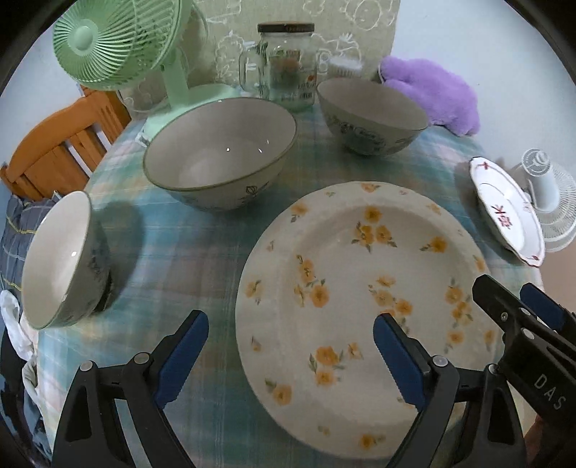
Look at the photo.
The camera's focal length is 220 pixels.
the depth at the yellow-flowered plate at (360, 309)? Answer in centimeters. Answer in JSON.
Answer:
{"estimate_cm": 15.1}
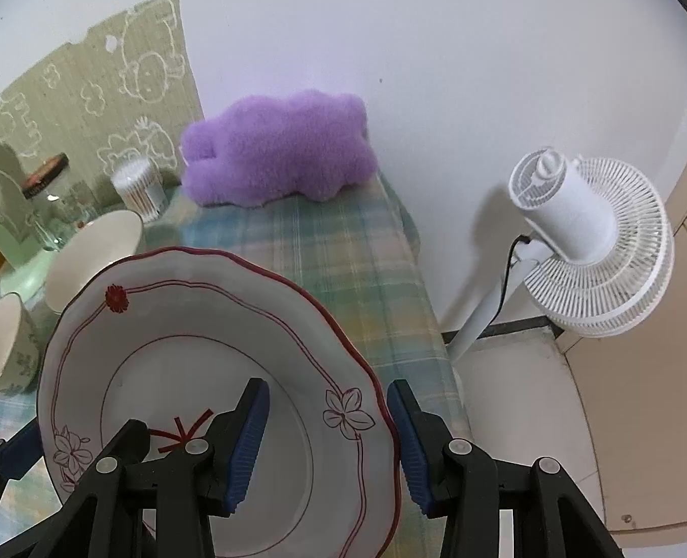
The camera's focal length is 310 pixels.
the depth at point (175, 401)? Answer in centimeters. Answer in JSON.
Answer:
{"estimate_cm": 11.6}
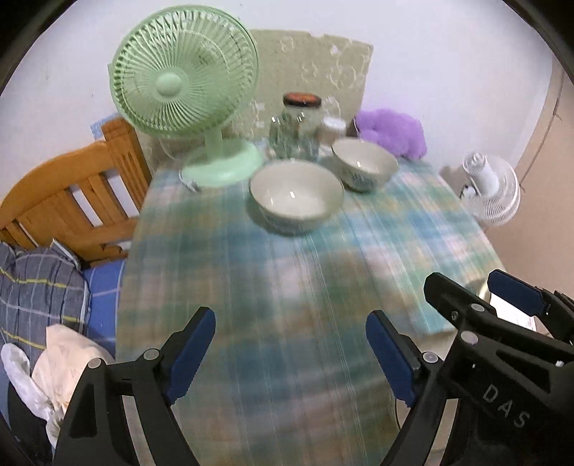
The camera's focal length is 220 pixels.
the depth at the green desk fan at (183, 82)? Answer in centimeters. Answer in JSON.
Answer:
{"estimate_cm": 18.2}
